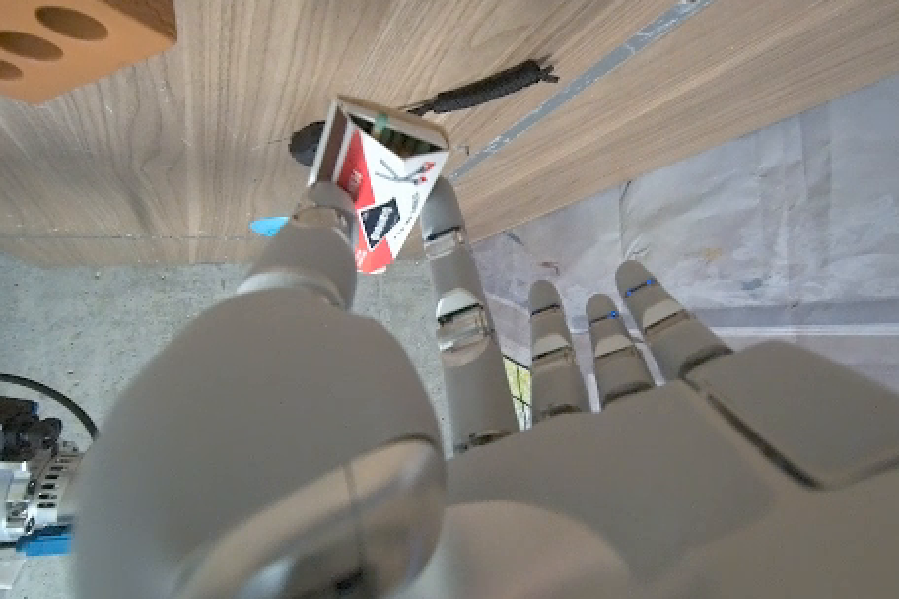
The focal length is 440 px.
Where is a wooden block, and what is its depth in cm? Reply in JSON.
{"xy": [20, 16], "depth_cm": 16.2}
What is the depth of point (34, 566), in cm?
70.7
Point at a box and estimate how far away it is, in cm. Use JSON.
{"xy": [385, 148], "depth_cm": 12.2}
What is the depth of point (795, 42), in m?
0.315
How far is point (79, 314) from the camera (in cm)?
74.9
